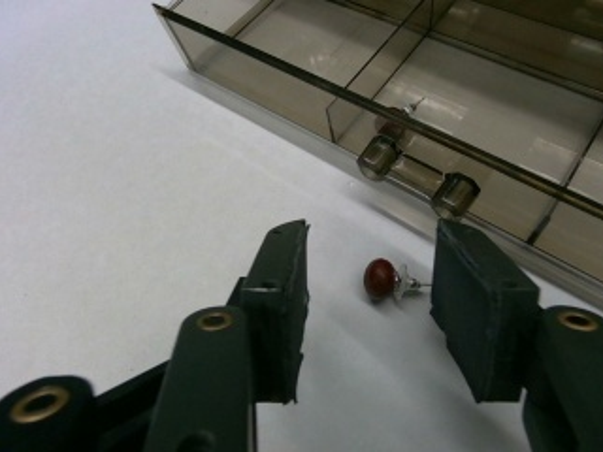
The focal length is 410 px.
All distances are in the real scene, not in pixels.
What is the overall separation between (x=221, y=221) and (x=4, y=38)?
169 mm

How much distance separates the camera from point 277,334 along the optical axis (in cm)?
6.9

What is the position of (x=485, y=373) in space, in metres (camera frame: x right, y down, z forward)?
(0.031, 0.025, 0.066)

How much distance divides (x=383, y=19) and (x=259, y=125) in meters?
0.071

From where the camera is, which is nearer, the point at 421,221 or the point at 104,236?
the point at 421,221

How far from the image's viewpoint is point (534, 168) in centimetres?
12.6

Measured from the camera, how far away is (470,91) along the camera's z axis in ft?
0.478

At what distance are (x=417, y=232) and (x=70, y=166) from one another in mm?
132

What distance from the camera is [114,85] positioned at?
0.183 m

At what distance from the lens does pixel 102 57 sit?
19.4 cm

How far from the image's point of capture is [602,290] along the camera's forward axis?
105 mm

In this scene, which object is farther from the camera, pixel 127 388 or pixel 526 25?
pixel 526 25

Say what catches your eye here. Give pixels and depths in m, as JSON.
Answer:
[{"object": "red earring", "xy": [383, 279], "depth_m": 0.110}]

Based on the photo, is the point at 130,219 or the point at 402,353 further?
the point at 130,219

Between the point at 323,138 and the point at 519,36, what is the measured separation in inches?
3.18

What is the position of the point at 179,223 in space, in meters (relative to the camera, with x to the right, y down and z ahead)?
(-0.040, -0.001, 0.142)

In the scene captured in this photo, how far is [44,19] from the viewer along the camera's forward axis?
21.8 cm

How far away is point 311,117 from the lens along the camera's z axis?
14.0 centimetres
